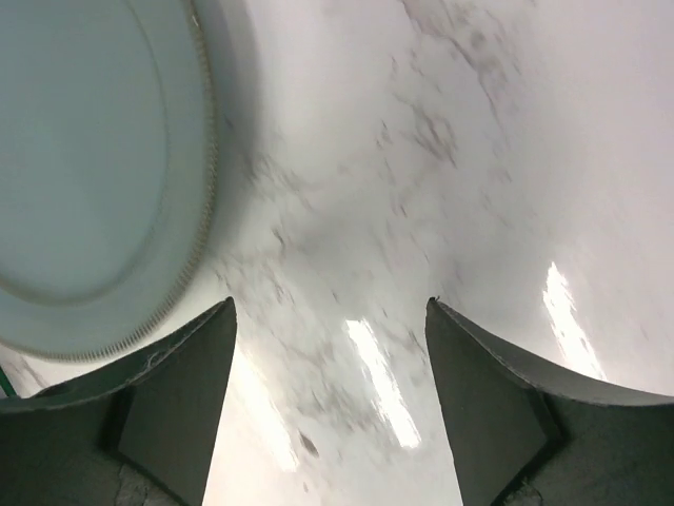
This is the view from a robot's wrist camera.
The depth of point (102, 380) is 8.0 centimetres.
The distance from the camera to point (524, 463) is 7.2 centimetres.
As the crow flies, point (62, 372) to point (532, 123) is 26.8 centimetres.
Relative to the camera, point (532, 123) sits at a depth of 13.2 centimetres.
